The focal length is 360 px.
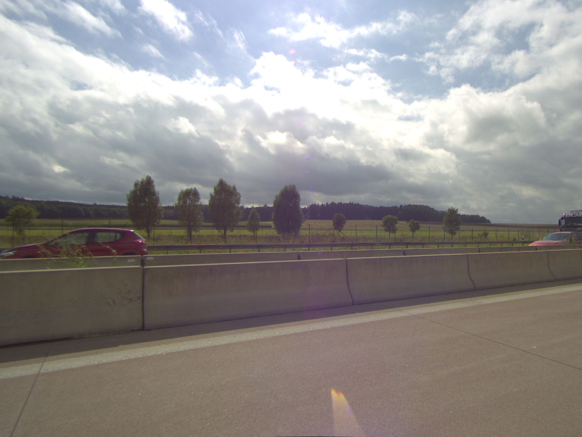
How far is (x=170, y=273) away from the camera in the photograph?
17.6 feet

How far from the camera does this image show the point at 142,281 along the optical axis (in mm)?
5177

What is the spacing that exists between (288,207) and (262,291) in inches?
2857

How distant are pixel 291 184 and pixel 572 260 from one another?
7037 cm

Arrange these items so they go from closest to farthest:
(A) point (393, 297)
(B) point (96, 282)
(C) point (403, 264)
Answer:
(B) point (96, 282), (A) point (393, 297), (C) point (403, 264)

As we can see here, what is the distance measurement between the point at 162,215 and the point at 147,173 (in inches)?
294

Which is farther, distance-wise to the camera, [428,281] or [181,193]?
[181,193]

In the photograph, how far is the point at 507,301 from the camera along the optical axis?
6740mm

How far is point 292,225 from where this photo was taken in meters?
78.1

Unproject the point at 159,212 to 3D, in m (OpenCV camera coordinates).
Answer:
(-23.80, -1.07, 67.17)

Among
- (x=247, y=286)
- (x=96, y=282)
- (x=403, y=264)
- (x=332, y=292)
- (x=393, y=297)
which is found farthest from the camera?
(x=403, y=264)

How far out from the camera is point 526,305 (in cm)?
632

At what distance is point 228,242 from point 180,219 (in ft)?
157

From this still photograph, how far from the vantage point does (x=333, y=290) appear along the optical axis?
652cm

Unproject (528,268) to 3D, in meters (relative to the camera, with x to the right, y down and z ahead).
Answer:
(6.50, 1.31, 9.35)

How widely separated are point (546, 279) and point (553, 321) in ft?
15.9

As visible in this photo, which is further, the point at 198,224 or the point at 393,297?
the point at 198,224

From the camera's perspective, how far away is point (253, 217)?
248 ft

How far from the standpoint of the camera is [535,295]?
7164 mm

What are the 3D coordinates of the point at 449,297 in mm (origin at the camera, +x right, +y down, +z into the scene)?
(3183, 1524, 6973)

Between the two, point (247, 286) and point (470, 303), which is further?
point (470, 303)

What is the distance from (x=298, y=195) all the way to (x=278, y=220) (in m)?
6.79

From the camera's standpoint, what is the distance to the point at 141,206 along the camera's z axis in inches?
2638
